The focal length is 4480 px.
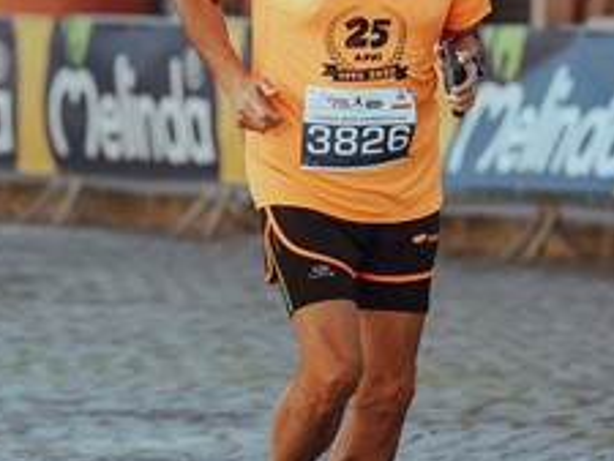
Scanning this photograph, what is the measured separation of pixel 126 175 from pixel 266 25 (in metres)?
12.5

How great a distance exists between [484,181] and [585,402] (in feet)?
20.0

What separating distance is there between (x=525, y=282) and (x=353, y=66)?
9476mm

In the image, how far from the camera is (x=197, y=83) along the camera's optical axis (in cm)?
2145

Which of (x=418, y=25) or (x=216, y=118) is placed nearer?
(x=418, y=25)

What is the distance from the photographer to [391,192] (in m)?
9.48

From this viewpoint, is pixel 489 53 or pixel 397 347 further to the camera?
pixel 489 53

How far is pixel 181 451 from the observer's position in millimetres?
12616

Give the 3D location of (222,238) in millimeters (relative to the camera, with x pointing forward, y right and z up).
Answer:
(21365, -404, -39)

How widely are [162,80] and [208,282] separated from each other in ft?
10.7

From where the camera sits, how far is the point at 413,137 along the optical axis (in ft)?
31.2

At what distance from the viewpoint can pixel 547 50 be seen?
19736 mm

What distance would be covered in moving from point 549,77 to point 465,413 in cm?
623

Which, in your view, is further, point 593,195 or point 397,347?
point 593,195

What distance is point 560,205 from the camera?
2017 cm

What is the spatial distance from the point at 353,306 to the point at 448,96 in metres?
0.49

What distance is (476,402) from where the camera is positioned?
14003 millimetres

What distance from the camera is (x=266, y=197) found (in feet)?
31.3

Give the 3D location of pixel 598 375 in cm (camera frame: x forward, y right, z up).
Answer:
(1487, 97, -48)

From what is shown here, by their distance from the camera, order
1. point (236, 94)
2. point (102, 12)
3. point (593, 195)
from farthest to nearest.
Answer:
point (102, 12), point (593, 195), point (236, 94)

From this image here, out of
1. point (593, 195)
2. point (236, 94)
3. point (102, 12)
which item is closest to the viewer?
point (236, 94)

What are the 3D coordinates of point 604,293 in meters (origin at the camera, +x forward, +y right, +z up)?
(18.30, 1.22, -0.26)

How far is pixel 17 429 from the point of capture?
520 inches
